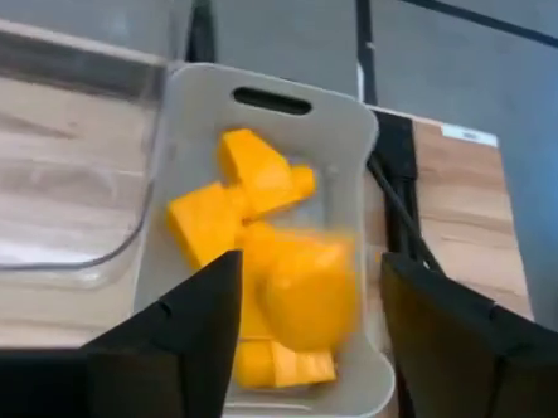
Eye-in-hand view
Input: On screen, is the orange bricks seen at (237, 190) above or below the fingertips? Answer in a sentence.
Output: In the picture, the orange bricks seen at (237, 190) is above the fingertips.
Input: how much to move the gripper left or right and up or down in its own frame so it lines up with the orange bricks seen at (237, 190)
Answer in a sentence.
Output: You'd move 36mm left and 38mm down.
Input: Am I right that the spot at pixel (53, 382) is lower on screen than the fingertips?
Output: Yes.
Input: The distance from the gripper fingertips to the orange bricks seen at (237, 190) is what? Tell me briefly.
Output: Approximately 174mm.
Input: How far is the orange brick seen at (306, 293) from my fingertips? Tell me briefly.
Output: 134mm away.
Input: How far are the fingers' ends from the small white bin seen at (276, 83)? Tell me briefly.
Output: 191mm.
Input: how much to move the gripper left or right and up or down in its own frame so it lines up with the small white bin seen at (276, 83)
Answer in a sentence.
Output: Shift 10mm left and 30mm up.
